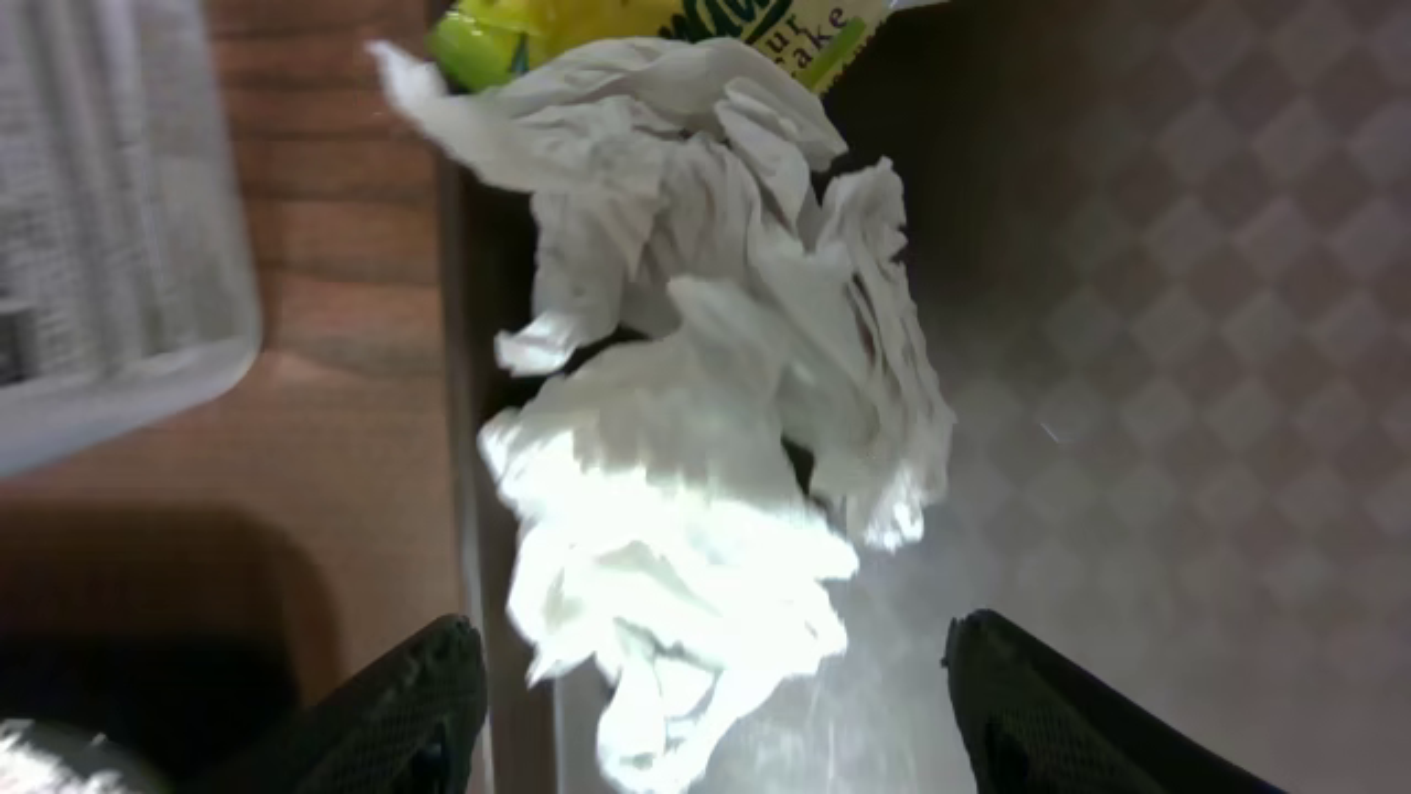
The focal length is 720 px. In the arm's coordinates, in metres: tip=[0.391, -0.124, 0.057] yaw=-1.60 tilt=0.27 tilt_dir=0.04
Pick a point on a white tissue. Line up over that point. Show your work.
White tissue: at (640, 497)
Spot straight below the gripper: (707, 563)
Offset right in the picture ≈ -0.010 m
Offset up in the picture ≈ 0.014 m
Picture right, in the arm's axes = (cos(yaw), sin(yaw)) = (cos(-1.60), sin(-1.60)) = (-0.029, -1.000)
Picture up, in the arm's axes = (-sin(yaw), cos(yaw)) = (1.000, -0.029)
Move = offset right × picture right + offset up × picture up = -0.010 × (-0.029, -1.000) + 0.014 × (1.000, -0.029) = (0.014, 0.010) m
Target = tip + move = (0.391, -0.124) + (0.014, 0.010) = (0.405, -0.114) m
Distance to move = √(0.014² + 0.010²) = 0.017 m
Lined up before the move (within 0.02 m)? 0.017 < 0.02, so yes
